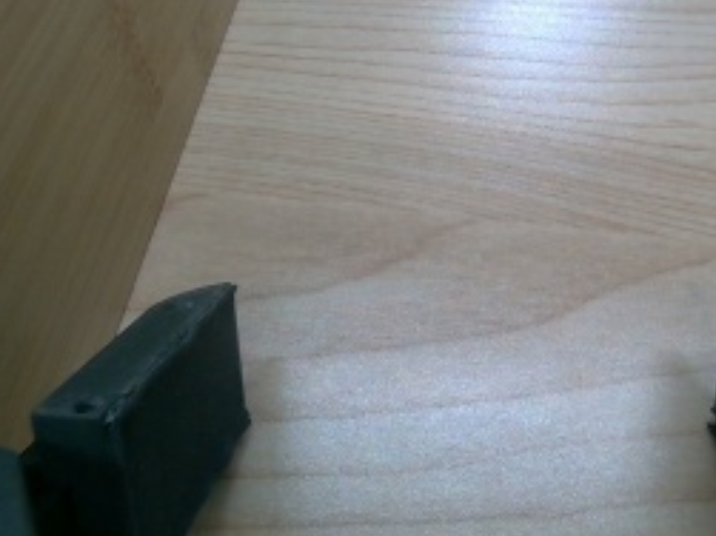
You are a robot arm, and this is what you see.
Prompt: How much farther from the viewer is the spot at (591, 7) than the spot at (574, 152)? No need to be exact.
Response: About 1 inch.

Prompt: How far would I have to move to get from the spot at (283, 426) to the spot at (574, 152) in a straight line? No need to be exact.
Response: About 3 inches.

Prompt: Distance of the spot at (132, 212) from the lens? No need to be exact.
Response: About 5 inches.

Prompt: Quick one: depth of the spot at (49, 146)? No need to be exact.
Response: About 4 inches.

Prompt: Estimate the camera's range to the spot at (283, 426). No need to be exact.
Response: About 4 inches.

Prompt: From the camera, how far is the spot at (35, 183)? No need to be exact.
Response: About 4 inches.

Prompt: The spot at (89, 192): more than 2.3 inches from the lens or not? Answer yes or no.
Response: Yes.

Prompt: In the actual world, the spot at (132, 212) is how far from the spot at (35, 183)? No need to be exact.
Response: About 1 inch.

